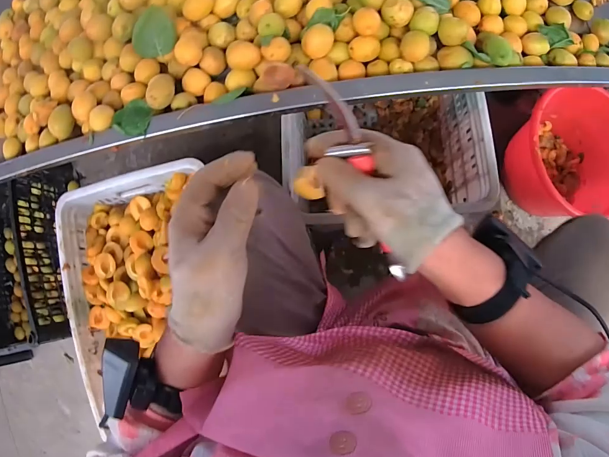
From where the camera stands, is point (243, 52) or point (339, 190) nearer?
point (339, 190)

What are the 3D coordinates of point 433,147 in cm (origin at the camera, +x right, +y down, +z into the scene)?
(29.9, -18.9, 84.2)

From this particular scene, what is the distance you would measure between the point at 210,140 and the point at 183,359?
2.347 feet

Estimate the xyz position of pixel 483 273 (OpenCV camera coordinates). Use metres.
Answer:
(0.129, 0.034, 0.255)

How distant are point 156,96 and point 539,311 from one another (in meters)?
0.487

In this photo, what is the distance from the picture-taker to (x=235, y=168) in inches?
11.29

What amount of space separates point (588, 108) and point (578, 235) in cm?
44.8

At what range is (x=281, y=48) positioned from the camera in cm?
44.3

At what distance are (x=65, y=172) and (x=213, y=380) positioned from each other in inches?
36.24

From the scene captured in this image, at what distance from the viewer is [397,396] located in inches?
9.79

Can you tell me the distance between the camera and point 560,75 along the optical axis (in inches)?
16.03

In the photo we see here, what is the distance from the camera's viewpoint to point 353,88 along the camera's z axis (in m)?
0.436

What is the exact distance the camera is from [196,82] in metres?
0.476

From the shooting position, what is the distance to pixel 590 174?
73.8 centimetres

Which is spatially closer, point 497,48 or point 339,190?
point 339,190

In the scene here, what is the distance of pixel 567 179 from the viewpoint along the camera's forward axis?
31.09 inches

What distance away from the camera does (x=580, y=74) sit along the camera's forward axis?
15.94 inches

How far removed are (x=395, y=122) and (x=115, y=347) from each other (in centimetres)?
78.0

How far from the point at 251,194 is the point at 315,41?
268mm

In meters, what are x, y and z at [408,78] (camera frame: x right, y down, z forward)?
(0.125, -0.184, 0.431)
